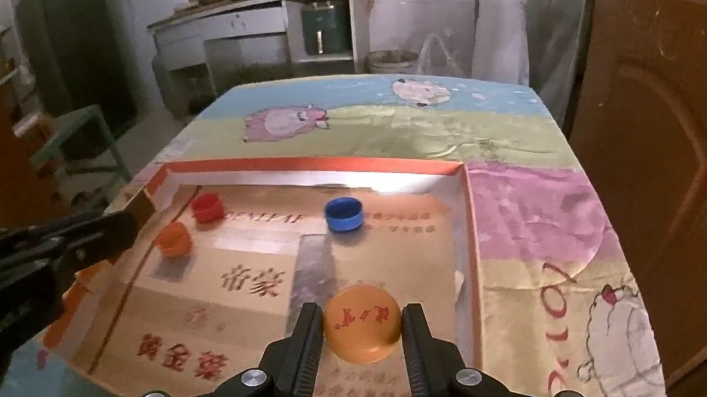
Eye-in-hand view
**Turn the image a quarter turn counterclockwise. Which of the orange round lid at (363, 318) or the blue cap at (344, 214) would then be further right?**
the orange round lid

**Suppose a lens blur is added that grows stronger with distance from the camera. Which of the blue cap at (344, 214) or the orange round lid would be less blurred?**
the orange round lid

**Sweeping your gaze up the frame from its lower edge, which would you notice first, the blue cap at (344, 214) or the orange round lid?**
the orange round lid

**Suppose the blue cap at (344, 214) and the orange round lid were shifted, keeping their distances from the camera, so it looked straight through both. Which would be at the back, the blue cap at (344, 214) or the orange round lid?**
the blue cap

